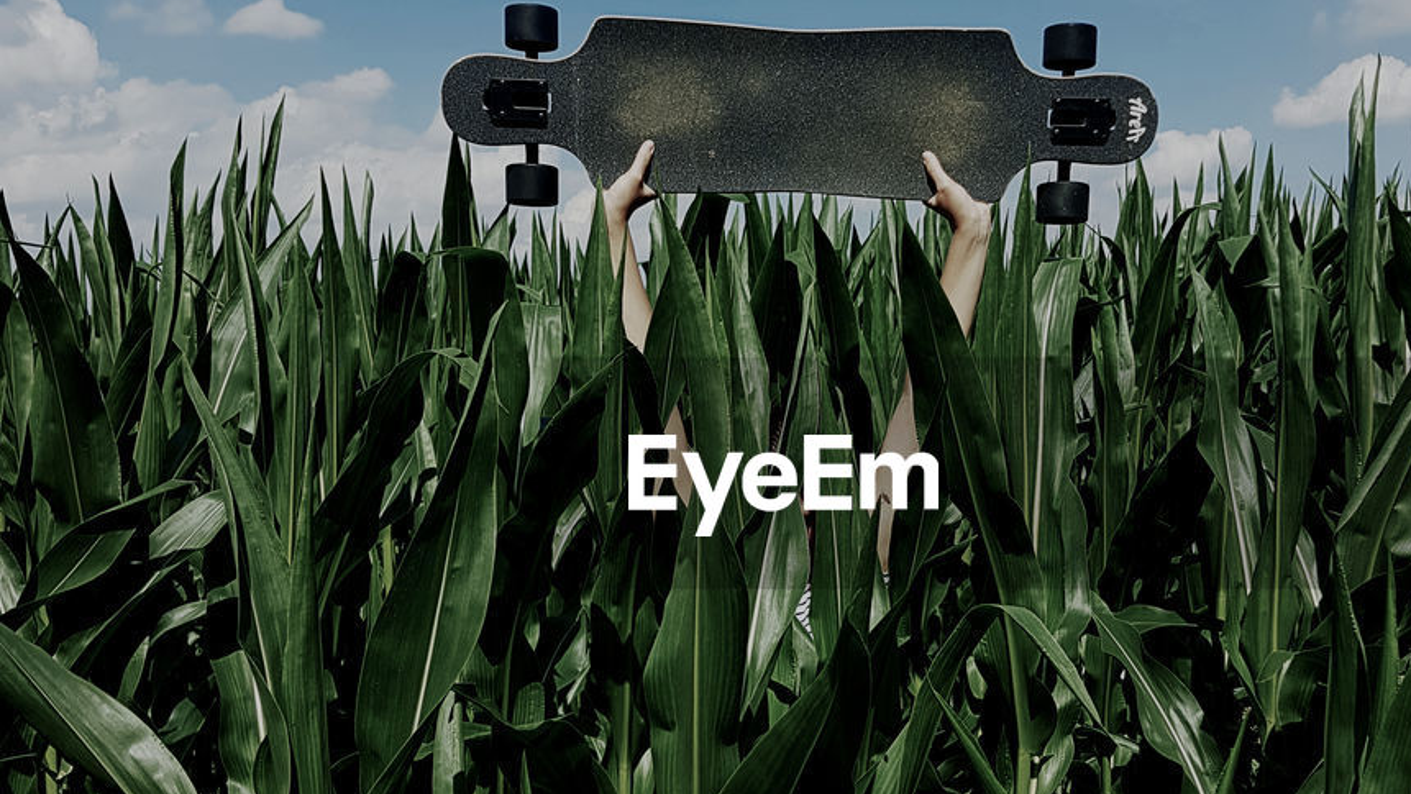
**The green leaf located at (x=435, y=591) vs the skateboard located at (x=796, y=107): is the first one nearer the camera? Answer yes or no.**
Yes

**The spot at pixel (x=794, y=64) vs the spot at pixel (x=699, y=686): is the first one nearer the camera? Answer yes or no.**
No

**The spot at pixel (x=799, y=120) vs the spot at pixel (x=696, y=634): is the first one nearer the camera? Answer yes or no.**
No

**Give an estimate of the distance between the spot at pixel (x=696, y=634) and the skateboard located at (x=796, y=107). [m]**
1.33

